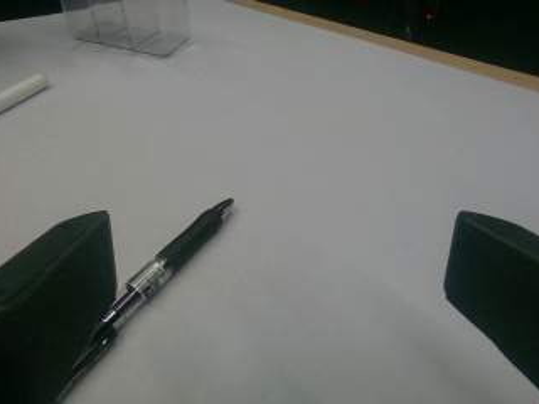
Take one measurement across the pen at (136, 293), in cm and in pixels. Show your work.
Physical span ≈ 1.2 cm
Opposite edges: (125, 283), (145, 301)
Apparent span = sqrt((145 - 125)^2 + (301 - 283)^2) = 27 px
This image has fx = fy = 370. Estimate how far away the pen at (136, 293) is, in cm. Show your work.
Depth = focal length * physical span / apparent span = 370 * 1.2 / 27 = 16.4 cm
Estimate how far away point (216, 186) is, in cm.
22.3
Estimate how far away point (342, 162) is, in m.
0.241
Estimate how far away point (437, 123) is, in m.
0.281
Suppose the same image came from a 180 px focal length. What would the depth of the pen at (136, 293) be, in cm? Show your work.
Depth = focal length * physical span / apparent span = 180 * 1.2 / 27 = 8.0 cm
